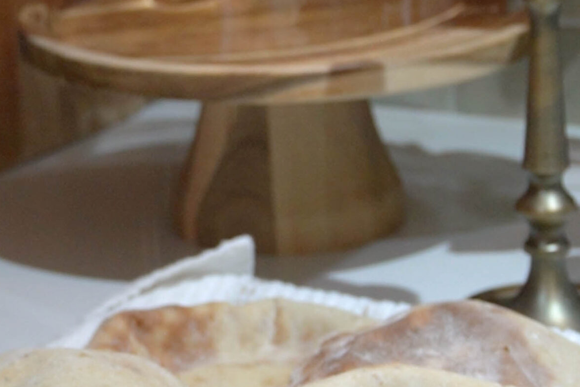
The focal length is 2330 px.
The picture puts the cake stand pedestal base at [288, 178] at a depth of 128 cm.
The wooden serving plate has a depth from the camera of 118 cm.
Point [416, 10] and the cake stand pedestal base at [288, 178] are 11 cm apart.
